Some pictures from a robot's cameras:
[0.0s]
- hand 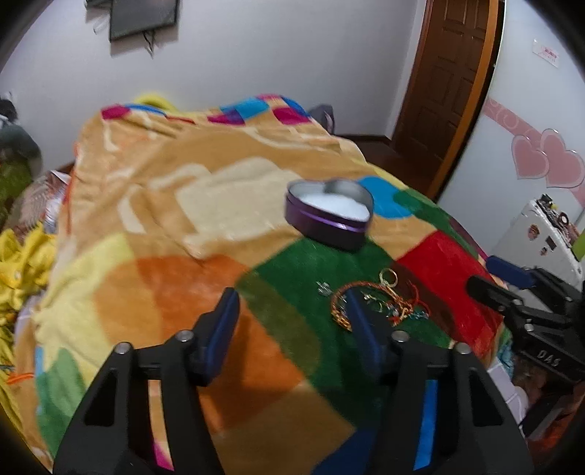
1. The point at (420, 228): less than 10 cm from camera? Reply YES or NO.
NO
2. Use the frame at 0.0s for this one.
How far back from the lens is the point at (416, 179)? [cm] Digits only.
161.2
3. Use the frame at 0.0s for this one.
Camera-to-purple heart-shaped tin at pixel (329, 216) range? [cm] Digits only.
21.0
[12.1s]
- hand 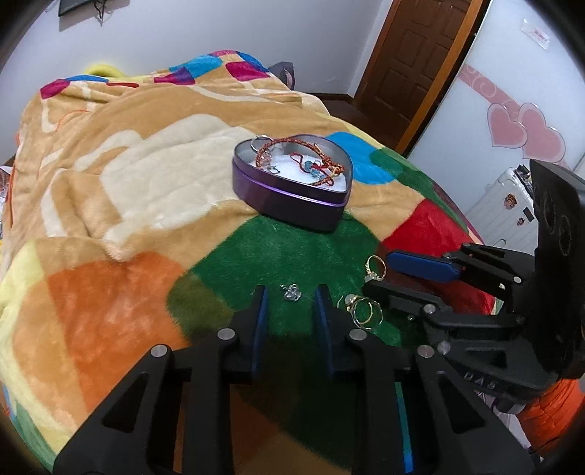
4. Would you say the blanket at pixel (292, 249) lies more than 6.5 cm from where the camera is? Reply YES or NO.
YES
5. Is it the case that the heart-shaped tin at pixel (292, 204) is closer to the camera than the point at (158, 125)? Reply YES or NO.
YES
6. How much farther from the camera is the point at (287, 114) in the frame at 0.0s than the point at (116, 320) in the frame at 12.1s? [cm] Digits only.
58.8
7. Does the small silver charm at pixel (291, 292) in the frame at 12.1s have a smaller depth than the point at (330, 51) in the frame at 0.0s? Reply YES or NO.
YES
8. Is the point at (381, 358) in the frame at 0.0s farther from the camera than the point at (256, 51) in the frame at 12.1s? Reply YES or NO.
NO
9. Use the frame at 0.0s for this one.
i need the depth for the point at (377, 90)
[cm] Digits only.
157.1
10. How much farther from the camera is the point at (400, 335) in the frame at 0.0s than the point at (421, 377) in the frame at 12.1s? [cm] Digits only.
2.1
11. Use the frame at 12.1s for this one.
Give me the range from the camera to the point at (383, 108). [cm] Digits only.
162.3
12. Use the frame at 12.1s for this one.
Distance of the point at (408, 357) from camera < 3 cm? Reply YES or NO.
NO
